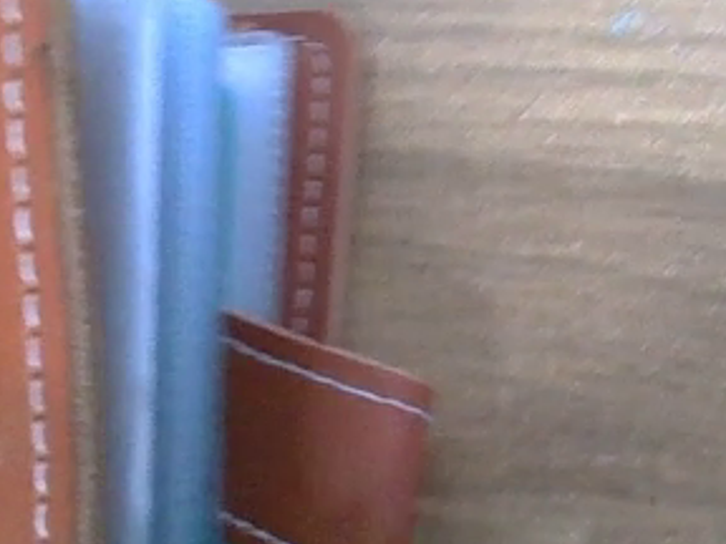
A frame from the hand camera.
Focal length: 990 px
Q: the depth at pixel <455, 225>? Report lengths in inches.
A: 4.2 inches
Q: hey which is further back, pixel <528, 280> or pixel <21, 21>
A: pixel <528, 280>
Q: Measure the straight-line distance from pixel <455, 225> to pixel <528, 280>. Report lengths in inches.
A: 0.4 inches
Q: please estimate depth for pixel <568, 99>
Report lengths in inches.
A: 4.1 inches
Q: Estimate depth: pixel <407, 96>. Report lengths in inches.
A: 4.3 inches
